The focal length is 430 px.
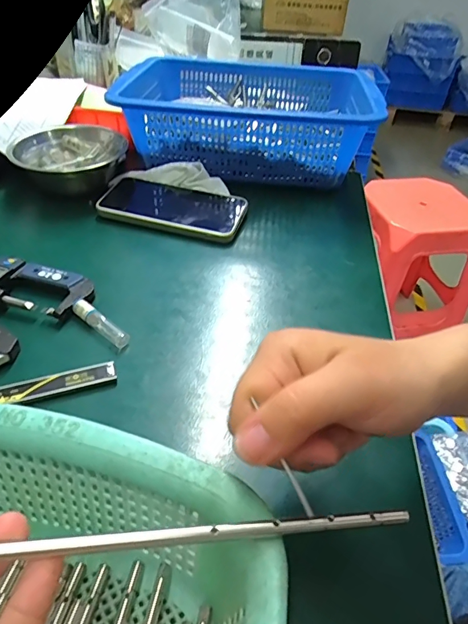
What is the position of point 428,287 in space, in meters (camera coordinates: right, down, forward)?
(0.747, -0.095, 1.643)

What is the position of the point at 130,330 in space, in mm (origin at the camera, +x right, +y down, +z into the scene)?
(-83, 15, 345)

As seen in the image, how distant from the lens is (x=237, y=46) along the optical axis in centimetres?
68.5

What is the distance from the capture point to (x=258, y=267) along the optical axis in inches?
16.22

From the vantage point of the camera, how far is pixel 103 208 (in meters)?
0.461

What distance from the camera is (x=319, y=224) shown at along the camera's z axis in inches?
18.74

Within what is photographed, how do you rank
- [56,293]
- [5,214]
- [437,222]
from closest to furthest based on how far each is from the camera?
[56,293]
[5,214]
[437,222]

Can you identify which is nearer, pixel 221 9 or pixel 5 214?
pixel 5 214

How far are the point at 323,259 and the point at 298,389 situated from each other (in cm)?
29.1

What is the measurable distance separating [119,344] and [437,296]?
1512 mm

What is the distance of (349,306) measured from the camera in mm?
377

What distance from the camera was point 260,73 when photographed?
64.9 cm

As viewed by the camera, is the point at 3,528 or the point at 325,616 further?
the point at 325,616

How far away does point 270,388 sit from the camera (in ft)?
0.565

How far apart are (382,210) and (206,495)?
118.0 cm

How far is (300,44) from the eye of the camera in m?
1.019

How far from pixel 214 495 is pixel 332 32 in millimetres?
1810

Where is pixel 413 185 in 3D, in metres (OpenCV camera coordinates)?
(0.559, -0.392, 1.330)

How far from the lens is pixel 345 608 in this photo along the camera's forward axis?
0.673 feet

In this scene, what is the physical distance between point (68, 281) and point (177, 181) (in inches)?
7.85

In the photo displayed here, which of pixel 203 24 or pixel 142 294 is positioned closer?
pixel 142 294

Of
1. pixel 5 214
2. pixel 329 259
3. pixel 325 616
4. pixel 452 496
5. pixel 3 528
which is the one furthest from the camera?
pixel 452 496

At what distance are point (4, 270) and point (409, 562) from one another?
0.364 metres
